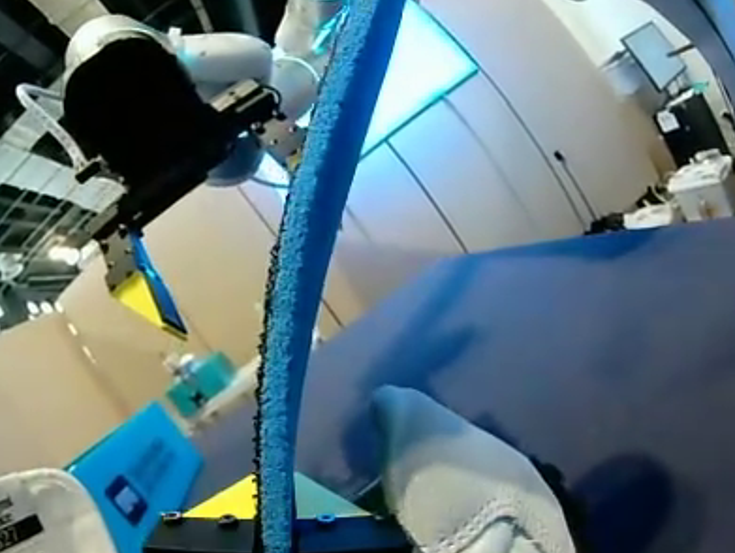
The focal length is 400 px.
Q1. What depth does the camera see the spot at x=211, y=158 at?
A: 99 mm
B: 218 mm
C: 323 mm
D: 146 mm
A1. B: 218 mm

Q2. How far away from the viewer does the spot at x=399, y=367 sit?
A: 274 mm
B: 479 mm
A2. B: 479 mm

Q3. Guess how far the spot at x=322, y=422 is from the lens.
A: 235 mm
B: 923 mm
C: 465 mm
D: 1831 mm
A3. C: 465 mm

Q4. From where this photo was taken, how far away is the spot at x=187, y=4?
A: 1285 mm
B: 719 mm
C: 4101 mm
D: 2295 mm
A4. C: 4101 mm

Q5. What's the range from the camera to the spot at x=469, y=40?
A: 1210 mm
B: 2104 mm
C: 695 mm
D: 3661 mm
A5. B: 2104 mm

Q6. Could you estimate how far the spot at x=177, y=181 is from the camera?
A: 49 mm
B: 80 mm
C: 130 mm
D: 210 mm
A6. D: 210 mm

